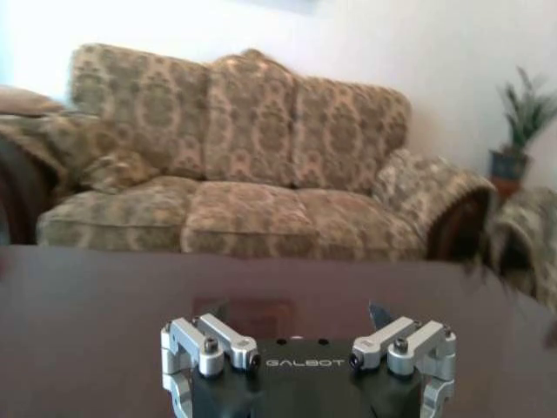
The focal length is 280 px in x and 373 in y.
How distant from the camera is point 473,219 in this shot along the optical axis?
138.4cm

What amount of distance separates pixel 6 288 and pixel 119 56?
4.403 ft

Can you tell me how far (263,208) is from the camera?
4.466 feet

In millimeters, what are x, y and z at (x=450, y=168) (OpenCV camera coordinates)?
(857, -171, 1435)

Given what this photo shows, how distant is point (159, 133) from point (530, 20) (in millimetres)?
2820

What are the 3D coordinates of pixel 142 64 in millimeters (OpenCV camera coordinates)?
(-822, -658, 1654)

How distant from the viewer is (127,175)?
4.508 ft

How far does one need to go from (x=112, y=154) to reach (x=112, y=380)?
115.8 centimetres

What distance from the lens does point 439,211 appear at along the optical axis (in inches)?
52.79

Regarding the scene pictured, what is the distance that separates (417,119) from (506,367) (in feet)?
6.361

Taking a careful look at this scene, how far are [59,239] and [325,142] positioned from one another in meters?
1.429

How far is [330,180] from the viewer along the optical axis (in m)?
1.853

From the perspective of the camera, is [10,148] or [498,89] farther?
[498,89]

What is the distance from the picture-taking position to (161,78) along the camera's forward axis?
65.78 inches

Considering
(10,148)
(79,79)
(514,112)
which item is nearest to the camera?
(10,148)

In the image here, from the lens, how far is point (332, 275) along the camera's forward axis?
828 millimetres

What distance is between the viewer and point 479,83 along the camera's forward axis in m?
2.256

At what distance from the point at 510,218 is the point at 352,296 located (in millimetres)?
940

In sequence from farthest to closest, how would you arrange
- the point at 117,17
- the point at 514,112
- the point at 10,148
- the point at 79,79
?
1. the point at 514,112
2. the point at 117,17
3. the point at 79,79
4. the point at 10,148

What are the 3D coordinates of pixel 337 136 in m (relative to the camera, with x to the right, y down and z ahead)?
(0.357, -0.374, 1.833)

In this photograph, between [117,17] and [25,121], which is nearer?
[25,121]

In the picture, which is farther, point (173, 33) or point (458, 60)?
point (458, 60)

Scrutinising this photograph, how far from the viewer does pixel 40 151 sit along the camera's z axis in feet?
3.806
